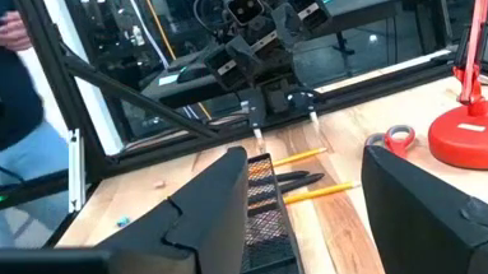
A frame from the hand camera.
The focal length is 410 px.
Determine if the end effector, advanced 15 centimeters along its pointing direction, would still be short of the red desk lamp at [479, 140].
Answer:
Yep
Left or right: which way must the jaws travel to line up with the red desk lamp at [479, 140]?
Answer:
Right, as far as I can tell.
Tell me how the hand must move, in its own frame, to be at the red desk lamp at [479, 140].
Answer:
Move the gripper 22.8 centimeters right, 16.2 centimeters down and 32.7 centimeters forward.
